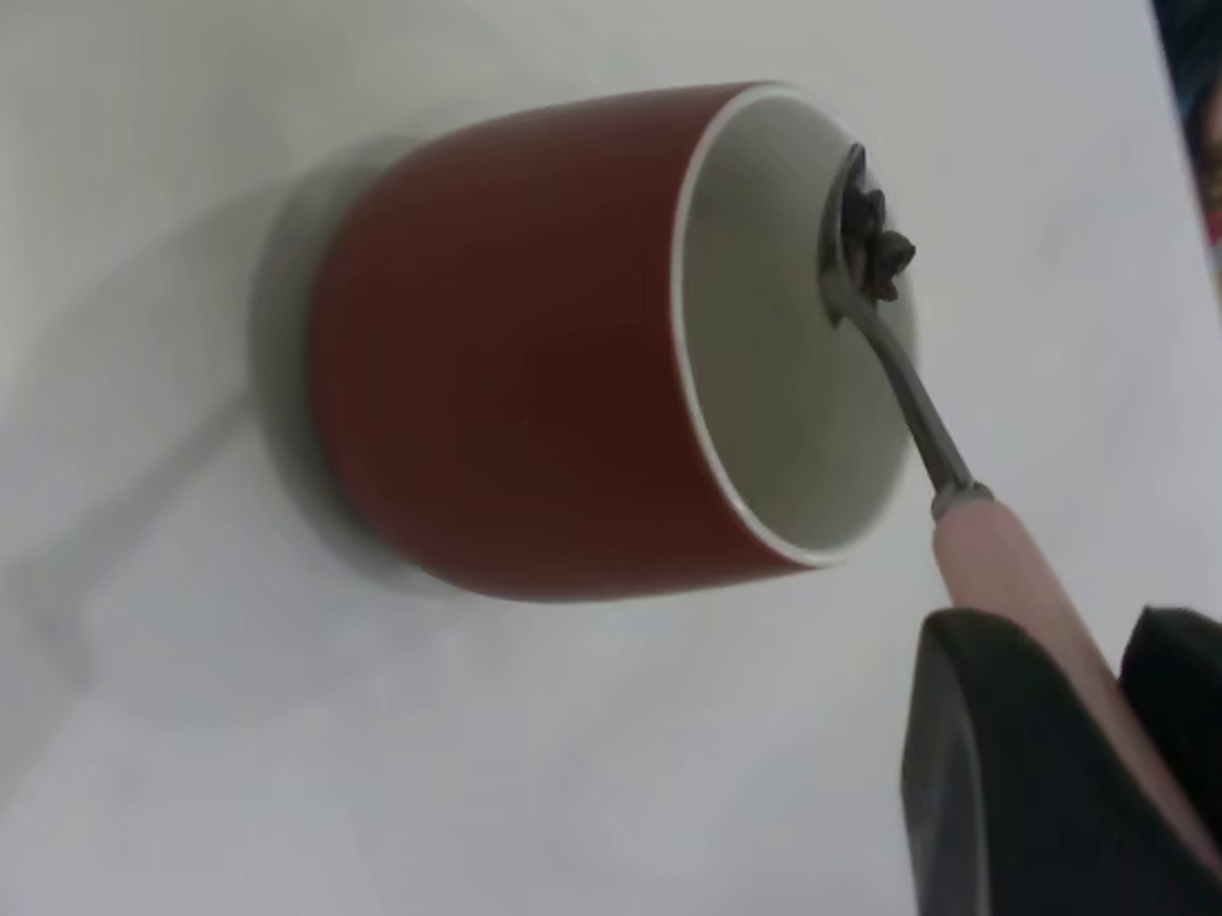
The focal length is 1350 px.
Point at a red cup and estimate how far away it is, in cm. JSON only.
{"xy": [588, 389], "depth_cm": 20.6}
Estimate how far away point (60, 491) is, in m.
0.228
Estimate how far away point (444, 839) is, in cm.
28.1
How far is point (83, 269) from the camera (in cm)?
23.5
